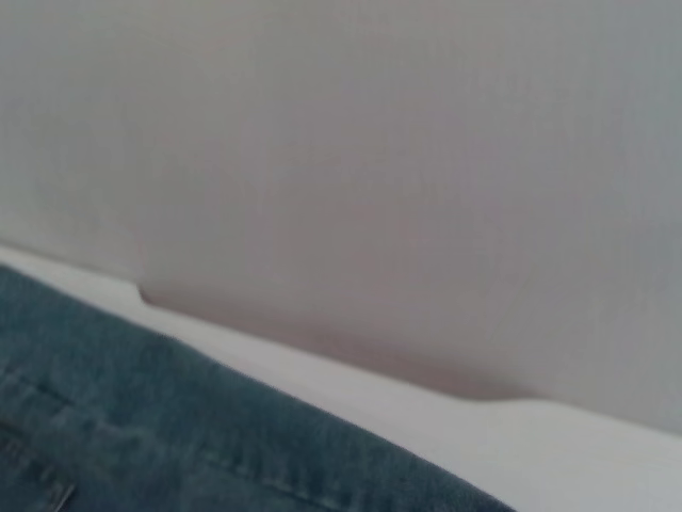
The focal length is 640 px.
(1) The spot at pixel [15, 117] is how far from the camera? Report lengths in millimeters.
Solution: I'd estimate 572 mm.
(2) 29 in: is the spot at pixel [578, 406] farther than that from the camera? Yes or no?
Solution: No.
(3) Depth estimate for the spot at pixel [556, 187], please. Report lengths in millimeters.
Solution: I'd say 352 mm.
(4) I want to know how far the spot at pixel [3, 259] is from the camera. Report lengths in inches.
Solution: 26.9 in or so.
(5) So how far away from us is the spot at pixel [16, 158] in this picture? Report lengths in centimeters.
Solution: Approximately 60.2 cm.
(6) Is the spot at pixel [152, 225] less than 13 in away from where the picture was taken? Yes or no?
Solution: No.
